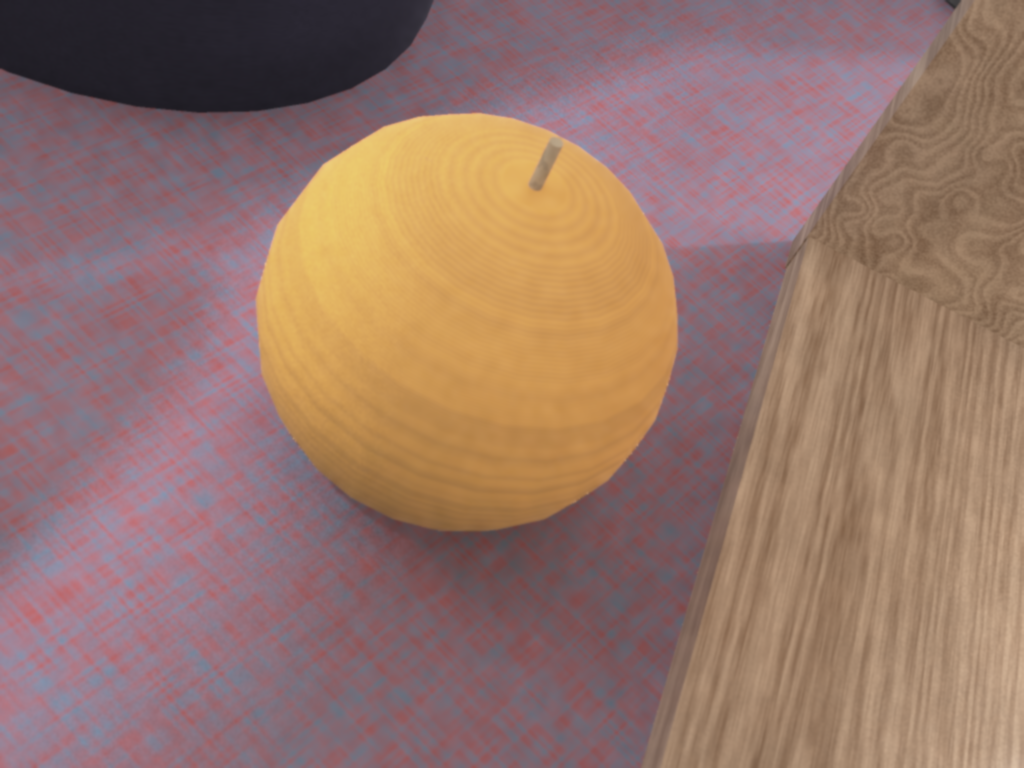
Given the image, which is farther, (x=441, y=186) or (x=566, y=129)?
(x=566, y=129)

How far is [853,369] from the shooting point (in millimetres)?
334

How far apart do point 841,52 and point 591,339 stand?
25.6cm

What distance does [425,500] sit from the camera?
0.797ft

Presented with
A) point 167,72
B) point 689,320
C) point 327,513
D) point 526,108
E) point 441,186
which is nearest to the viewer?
point 441,186

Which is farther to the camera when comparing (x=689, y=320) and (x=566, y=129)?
(x=566, y=129)

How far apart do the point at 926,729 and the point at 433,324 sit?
130mm

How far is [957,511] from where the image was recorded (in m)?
0.315

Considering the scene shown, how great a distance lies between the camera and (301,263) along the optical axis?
0.238 metres

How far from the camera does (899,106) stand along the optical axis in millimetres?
329

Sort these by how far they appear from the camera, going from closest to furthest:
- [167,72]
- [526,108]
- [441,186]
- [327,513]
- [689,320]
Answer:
[441,186]
[327,513]
[167,72]
[689,320]
[526,108]

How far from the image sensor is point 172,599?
0.817 ft

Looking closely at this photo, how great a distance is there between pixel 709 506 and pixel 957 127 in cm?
10.8

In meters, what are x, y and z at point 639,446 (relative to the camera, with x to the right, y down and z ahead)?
(0.028, 0.014, 0.311)

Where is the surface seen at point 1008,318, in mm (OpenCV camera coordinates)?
(127, -17, 358)

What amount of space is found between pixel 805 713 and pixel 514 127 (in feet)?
0.402

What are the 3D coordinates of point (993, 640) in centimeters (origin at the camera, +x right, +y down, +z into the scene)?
(10.1, 5.4, 29.4)

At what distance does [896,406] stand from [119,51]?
0.196 metres

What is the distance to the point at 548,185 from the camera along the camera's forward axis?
24.0 cm

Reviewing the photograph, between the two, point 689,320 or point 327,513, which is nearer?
point 327,513

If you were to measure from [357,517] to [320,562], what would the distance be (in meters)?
0.013

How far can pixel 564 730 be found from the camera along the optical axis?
0.260m

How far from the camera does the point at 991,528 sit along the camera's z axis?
1.036ft
